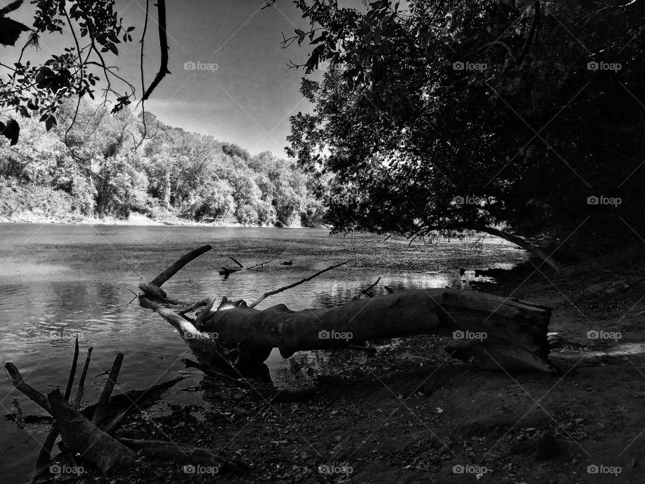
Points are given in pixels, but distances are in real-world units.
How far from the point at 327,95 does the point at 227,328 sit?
12.4 m

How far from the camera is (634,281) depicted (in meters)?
11.7

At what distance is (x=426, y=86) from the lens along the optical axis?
1152 cm

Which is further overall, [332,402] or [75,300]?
[75,300]

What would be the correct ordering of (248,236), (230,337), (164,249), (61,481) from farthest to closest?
1. (248,236)
2. (164,249)
3. (230,337)
4. (61,481)

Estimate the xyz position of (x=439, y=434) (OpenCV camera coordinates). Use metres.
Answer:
(1.45, 2.38, 4.92)

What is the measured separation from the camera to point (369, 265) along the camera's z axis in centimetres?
3123

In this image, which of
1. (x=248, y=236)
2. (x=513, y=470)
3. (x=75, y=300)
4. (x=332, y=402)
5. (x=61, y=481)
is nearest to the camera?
(x=513, y=470)

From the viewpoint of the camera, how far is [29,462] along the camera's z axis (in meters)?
5.29

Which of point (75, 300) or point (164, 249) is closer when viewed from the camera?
point (75, 300)

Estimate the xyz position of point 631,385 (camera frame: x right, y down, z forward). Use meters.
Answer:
(4.18, 1.94, 5.39)

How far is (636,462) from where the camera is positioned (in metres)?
3.74

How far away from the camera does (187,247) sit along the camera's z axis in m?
42.0

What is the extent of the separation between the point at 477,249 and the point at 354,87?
47.7 m

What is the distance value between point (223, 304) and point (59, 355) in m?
4.15

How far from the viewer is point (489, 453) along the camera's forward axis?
14.3 feet

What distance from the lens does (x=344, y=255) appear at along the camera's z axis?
3972 centimetres

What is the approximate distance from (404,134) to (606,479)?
42.5 ft

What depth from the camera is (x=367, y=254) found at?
41750 millimetres

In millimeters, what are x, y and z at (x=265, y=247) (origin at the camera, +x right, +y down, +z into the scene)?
(-6651, 590, 46719)

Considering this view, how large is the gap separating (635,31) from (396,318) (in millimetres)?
7711

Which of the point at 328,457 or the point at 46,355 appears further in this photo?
the point at 46,355

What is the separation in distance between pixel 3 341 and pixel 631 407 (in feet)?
43.9
